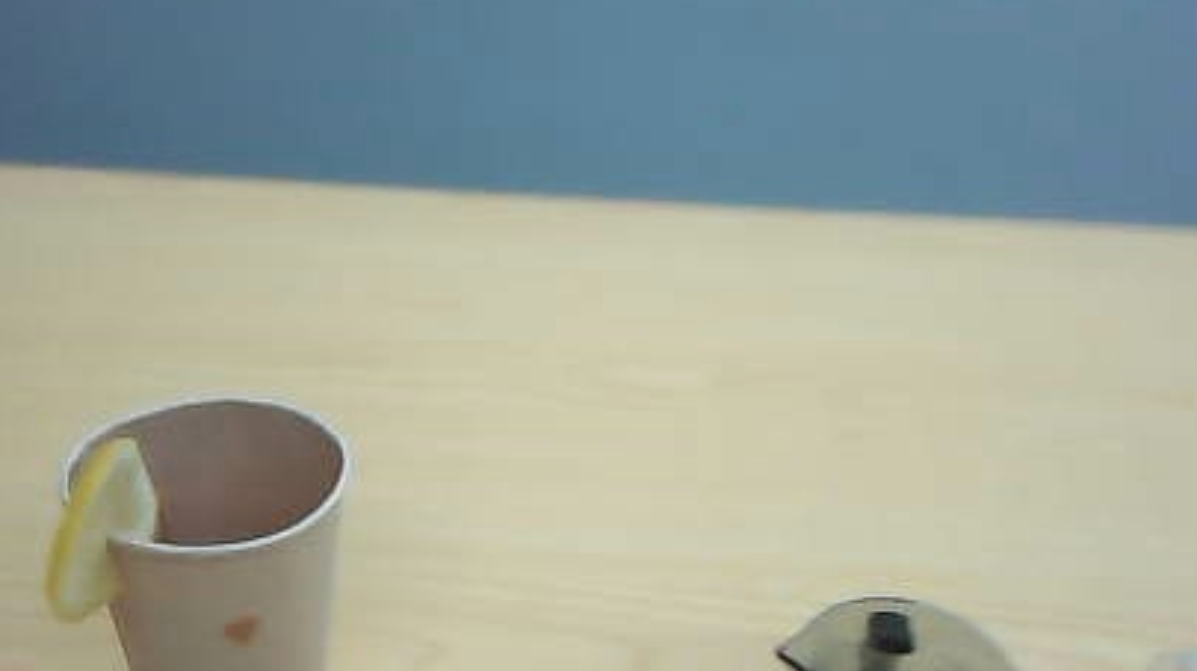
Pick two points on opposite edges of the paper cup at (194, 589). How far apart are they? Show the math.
Physical size ≈ 6.3 cm
Opposite edges: (117, 617), (336, 538)
Size in the image = √((336 - 117)² + (617 - 538)²) = 233 px
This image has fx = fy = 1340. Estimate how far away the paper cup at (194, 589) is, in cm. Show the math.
Distance = focal length · physical size / size in the image = 1340 · 6.3 / 233 = 36.2 cm
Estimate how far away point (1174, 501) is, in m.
0.547
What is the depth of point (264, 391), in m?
0.576
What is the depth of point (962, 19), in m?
0.701
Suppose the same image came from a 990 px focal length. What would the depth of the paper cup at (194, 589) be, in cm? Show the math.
Distance = focal length · physical size / size in the image = 990 · 6.3 / 233 = 26.8 cm
